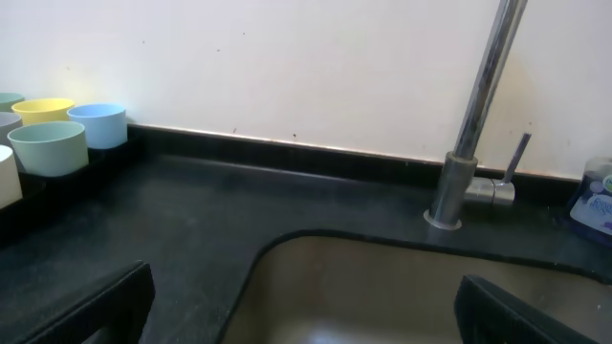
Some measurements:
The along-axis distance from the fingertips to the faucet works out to 246 millimetres.
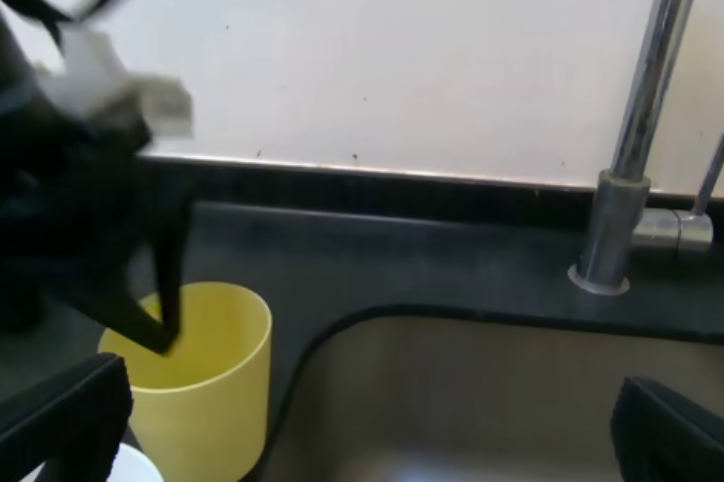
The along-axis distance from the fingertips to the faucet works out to 249 millimetres.
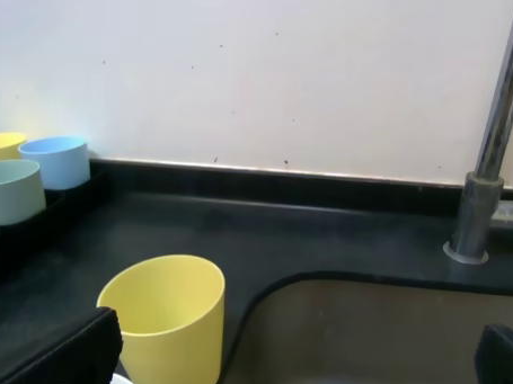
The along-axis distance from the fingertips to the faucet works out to 249 millimetres.
